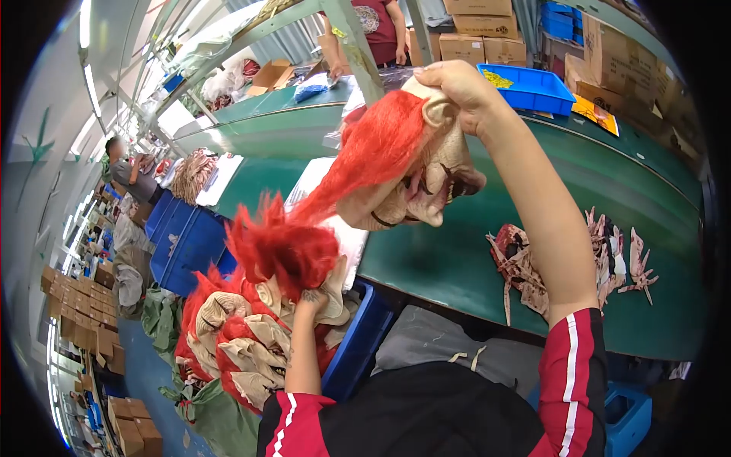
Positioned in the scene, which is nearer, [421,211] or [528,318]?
[421,211]

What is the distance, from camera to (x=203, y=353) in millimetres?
591

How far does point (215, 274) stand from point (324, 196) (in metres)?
0.63

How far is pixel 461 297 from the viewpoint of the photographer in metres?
0.49

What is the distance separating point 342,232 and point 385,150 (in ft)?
1.37

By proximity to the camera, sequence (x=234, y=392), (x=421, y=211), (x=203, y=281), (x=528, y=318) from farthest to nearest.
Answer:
1. (x=203, y=281)
2. (x=234, y=392)
3. (x=528, y=318)
4. (x=421, y=211)

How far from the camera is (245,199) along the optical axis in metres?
0.94

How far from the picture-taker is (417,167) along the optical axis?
0.31 meters

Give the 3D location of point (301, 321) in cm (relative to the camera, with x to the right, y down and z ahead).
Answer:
(-13.5, 20.5, 51.2)

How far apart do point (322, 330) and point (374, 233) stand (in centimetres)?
32.9

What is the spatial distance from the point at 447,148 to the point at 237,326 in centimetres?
60.4

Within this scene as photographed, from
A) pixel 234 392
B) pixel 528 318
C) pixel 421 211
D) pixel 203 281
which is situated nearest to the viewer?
pixel 421 211

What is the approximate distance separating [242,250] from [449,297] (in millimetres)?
472

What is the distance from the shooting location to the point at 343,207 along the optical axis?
0.37 meters

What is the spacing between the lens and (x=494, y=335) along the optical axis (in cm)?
54.8

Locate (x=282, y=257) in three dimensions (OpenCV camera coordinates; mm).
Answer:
(-178, 54, 521)

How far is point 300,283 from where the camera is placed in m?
0.56

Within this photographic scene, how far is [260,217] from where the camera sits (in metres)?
0.49

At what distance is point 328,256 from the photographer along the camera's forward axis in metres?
0.53

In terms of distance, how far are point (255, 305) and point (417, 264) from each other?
1.561ft

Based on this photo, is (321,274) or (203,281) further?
(203,281)

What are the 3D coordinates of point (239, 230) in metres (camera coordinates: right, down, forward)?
(-0.254, -0.007, 0.453)

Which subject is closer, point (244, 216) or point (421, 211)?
point (421, 211)
